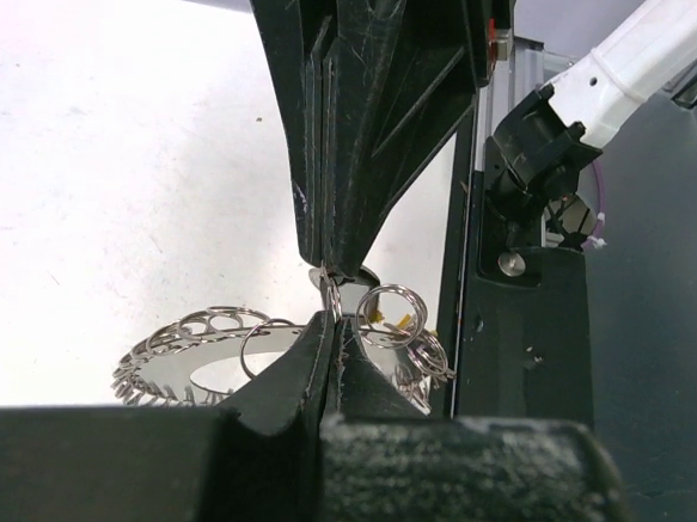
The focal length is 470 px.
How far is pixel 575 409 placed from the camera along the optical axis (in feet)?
1.47

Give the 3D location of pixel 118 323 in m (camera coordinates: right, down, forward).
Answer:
(-0.217, 0.059, 0.441)

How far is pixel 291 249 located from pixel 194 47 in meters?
0.33

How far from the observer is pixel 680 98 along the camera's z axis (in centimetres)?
66.4

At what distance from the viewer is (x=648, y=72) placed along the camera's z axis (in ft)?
1.19

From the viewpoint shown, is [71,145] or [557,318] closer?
[557,318]

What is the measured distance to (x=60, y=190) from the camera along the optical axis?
0.50 meters

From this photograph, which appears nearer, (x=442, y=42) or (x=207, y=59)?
(x=442, y=42)

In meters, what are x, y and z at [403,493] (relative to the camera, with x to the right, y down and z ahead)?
(0.004, 0.015, 0.030)

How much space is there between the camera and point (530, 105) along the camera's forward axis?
0.42 meters

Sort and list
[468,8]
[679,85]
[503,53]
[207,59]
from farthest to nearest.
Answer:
[679,85]
[207,59]
[503,53]
[468,8]

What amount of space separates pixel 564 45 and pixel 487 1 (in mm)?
648

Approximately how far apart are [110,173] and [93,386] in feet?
0.77

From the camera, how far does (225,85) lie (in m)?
0.59

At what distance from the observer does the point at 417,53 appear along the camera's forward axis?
0.467 feet

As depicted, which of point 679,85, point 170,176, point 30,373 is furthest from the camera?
point 679,85

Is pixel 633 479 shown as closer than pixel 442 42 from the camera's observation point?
No

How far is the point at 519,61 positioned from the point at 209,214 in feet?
1.60

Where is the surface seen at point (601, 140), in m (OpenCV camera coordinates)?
(0.219, -0.104, 0.405)

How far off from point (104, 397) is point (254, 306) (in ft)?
0.50

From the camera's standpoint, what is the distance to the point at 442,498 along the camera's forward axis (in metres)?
0.03

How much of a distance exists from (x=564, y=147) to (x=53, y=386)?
1.626 feet

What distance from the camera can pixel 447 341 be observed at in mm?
471
